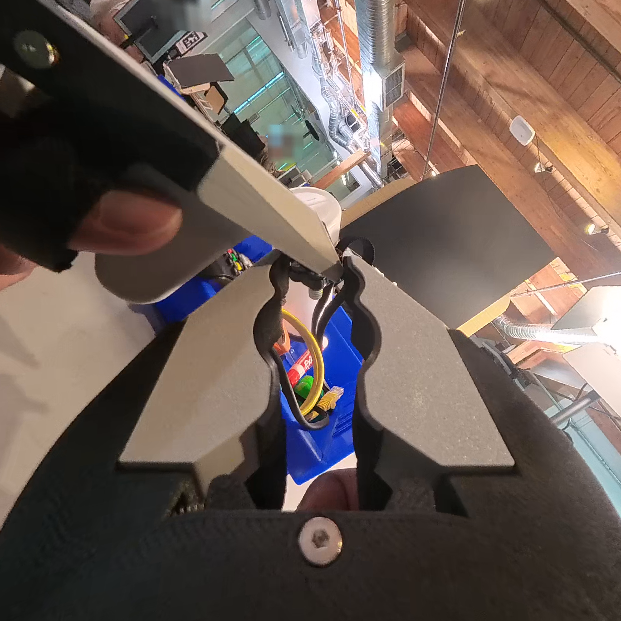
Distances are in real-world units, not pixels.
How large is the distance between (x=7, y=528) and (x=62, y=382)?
0.150 meters

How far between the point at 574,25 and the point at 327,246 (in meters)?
3.778

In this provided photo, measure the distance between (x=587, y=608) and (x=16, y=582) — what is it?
0.074 metres

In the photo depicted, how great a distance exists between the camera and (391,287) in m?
0.110

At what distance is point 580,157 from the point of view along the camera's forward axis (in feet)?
9.914

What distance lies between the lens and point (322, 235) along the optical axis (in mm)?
125

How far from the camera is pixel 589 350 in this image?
0.691 m

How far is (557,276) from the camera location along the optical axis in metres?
4.651

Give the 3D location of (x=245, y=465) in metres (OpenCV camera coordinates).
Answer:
(-0.012, 0.029, 0.073)

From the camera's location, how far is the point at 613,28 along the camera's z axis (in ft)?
6.392

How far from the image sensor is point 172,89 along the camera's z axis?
236.4 centimetres

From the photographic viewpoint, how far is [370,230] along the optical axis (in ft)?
2.349

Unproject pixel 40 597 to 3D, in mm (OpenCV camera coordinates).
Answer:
(-35, 37, 51)

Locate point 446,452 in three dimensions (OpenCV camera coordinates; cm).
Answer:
(2.5, 2.5, 6.7)

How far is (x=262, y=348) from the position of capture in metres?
0.105
